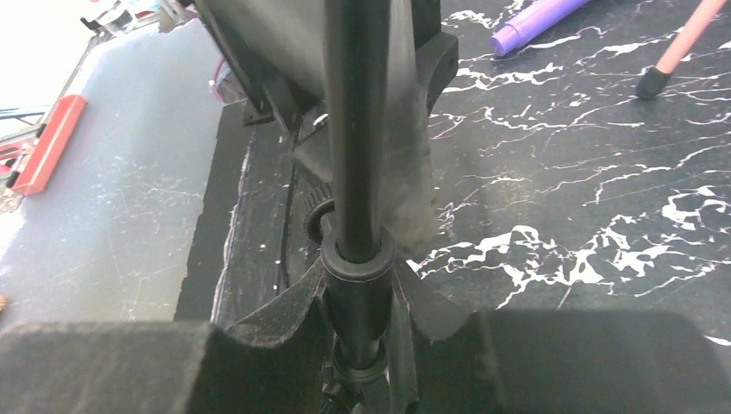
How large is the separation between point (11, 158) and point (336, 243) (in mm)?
858

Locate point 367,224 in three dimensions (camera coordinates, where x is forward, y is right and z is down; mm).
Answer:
(99, 0, 4)

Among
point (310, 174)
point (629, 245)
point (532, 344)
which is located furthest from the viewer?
point (629, 245)

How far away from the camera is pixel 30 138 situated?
67.2 cm

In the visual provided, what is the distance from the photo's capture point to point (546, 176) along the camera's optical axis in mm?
336

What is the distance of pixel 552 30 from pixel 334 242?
0.433 metres

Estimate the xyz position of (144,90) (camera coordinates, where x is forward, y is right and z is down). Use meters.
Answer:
(0.661, -0.396, -0.216)

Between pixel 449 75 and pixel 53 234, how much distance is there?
61.4cm

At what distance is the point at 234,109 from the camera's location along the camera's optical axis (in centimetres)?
53.8

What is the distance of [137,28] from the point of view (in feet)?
2.667

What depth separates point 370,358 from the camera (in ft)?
0.482

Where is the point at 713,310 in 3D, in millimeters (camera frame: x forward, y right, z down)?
(249, 234, 67)

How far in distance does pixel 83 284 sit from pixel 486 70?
55.2 centimetres

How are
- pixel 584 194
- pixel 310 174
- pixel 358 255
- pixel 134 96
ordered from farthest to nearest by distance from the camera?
pixel 134 96 → pixel 584 194 → pixel 310 174 → pixel 358 255

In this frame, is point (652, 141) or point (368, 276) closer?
point (368, 276)

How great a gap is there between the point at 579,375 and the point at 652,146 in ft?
1.207

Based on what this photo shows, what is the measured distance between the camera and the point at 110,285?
1.462ft

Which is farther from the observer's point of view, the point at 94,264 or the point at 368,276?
the point at 94,264

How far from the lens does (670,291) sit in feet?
0.860

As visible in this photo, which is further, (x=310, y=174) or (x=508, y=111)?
(x=508, y=111)

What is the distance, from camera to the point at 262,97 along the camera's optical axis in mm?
160

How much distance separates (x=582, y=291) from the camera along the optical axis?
280mm

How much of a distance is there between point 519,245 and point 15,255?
0.681 metres
